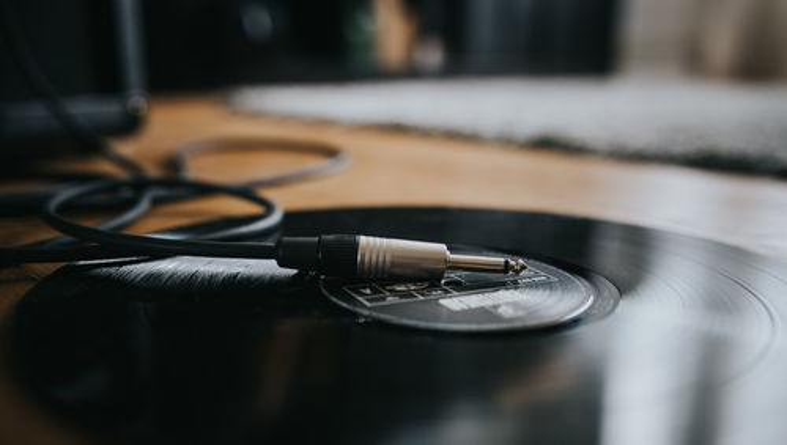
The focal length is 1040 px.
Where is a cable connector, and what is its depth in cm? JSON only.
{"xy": [383, 257], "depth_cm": 36.1}
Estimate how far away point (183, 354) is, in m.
0.323
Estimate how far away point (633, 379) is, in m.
0.311
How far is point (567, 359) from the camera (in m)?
0.321
